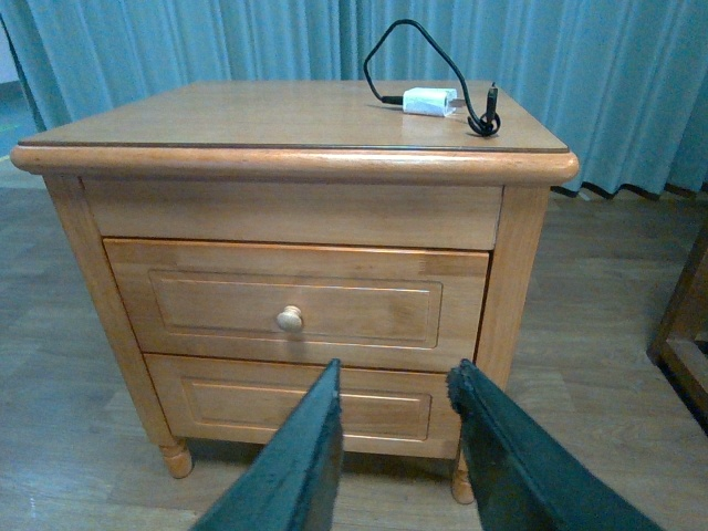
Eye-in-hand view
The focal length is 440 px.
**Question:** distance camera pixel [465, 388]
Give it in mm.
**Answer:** It's 93 mm away.

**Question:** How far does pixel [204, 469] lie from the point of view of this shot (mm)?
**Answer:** It's roughly 650 mm from the lens.

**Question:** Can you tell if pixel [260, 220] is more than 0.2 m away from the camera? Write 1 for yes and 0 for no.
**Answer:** 1

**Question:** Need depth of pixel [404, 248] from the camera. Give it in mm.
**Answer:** Close to 397 mm.

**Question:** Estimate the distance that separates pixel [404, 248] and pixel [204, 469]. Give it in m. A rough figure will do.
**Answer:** Just about 0.49 m.

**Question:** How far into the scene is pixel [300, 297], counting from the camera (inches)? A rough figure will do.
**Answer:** About 17 in.

